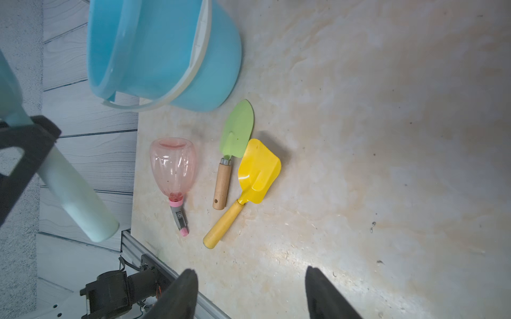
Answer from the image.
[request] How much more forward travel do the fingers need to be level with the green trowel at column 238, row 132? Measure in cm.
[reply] about 23.7 centimetres
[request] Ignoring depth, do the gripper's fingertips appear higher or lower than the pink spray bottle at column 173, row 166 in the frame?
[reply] lower
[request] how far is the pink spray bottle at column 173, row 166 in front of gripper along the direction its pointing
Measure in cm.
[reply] about 23.6 centimetres
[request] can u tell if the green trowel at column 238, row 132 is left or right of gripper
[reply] left
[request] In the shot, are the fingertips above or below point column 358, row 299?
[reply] above
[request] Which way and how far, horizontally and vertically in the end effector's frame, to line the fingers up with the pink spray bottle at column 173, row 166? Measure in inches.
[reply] 5.9 inches left and 2.2 inches down
